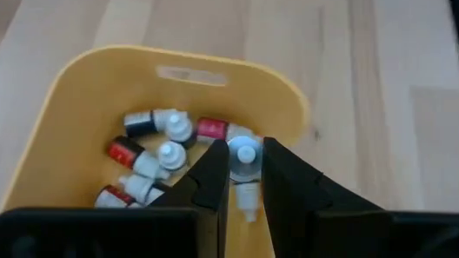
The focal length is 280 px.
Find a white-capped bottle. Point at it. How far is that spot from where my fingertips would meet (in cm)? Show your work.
Where the fingertips would meet: at (236, 153), depth ≈ 11.0 cm
White-capped bottle: at (129, 154), depth ≈ 20.4 cm
Ahead = object depth - fingertip depth = 20.4 - 11.0 = 9.4 cm
Right of the fingertips ≈ -6.8 cm
Down from the fingertips ≈ 1.7 cm
Total distance = sqrt(ahead^2 + right^2 + down^2) = sqrt(9.4^2 + (-6.8)^2 + 1.7^2) = 11.7 cm
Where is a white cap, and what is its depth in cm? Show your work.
Location: (171, 153)
Opposite edges: (157, 155), (185, 155)
Span in the image = 185 - 157 = 28 px
Real span ≈ 1.8 cm
Depth = focal length * real span / span in the image = 280 * 1.8 / 28 = 18.0 cm
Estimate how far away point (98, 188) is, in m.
0.209
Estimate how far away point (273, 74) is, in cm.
16.0
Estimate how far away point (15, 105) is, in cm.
24.7
